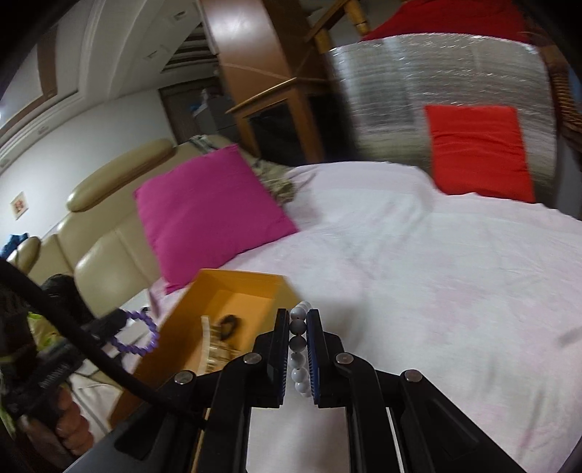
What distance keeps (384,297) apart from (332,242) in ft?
0.620

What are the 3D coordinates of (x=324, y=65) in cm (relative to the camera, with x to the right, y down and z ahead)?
(13.2, -85.7, 72.7)

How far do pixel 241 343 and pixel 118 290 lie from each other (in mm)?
475

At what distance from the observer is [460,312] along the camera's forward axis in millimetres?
227

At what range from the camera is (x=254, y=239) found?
1.805ft

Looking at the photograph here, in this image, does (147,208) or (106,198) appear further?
(106,198)

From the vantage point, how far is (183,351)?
330mm

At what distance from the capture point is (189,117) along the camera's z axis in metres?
3.453

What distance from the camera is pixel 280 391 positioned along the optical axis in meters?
0.071

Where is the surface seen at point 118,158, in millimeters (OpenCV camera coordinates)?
(-668, -372, 587)

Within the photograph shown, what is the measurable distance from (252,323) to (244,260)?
8.73 inches

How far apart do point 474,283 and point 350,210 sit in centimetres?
37.1

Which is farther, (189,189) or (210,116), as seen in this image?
(210,116)

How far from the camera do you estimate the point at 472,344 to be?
0.615 ft

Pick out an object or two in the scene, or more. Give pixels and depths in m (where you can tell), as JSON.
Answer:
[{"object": "white bead bracelet", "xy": [298, 349]}, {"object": "beige sofa", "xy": [98, 254]}, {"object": "black hair tie", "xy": [229, 322]}, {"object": "box", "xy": [232, 287], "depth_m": 0.391}, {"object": "white bedcover", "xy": [418, 273], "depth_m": 0.315}]

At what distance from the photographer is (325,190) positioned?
0.614m

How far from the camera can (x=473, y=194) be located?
46.8 centimetres

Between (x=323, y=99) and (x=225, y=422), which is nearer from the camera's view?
(x=225, y=422)
